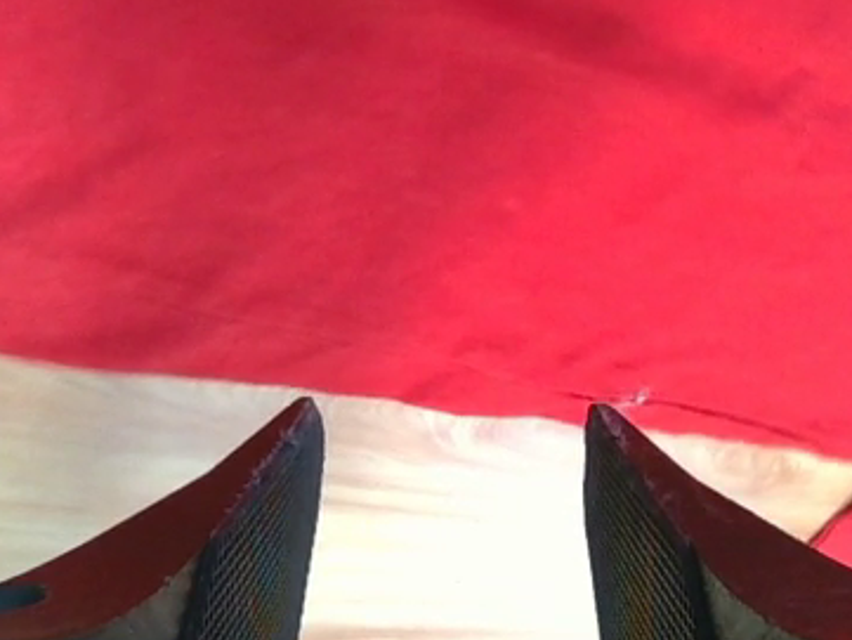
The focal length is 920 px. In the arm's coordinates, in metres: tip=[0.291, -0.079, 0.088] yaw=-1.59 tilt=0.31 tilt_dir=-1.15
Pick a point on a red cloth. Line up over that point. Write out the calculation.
Red cloth: pixel (728, 79)
Where the gripper would land: (355, 166)
Error right in the image ~ 0.088 m
Error up in the image ~ 0.011 m
Image right, in the arm's axes = (cos(yaw), sin(yaw)) = (cos(-1.59), sin(-1.59)) = (-0.019, -1.000)
Image up, in the arm's axes = (-sin(yaw), cos(yaw)) = (1.000, -0.019)
Move = error right * image right + error up * image up = 0.088 * (-0.019, -1.000) + 0.011 * (1.000, -0.019) = (0.009, -0.088) m
Target = tip + move = (0.291, -0.079) + (0.009, -0.088) = (0.300, -0.167) m
Length of the move = sqrt(0.009**2 + (-0.088)**2) = 0.088 m
Lined up before moving (within 0.02 m)? 0.088 >= 0.02, so no
